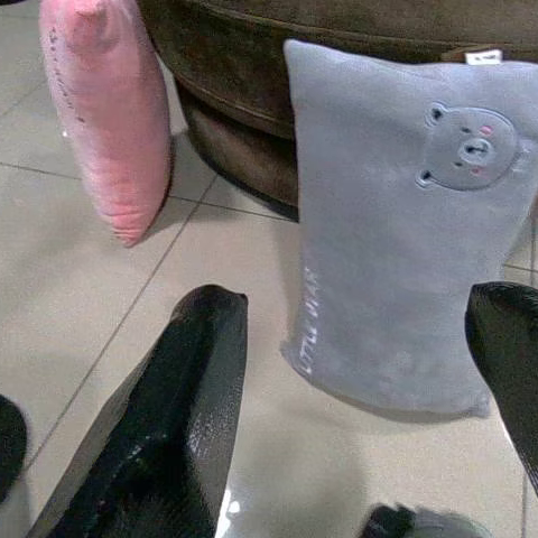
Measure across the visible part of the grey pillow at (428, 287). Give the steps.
Physical span ≈ 36.8 cm
Edges: (421, 410), (443, 64)
Span in pixels = √((443 − 421)² + (410 − 64)²) = 347 px
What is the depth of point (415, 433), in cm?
56.1
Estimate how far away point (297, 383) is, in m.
0.607
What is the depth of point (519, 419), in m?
0.082
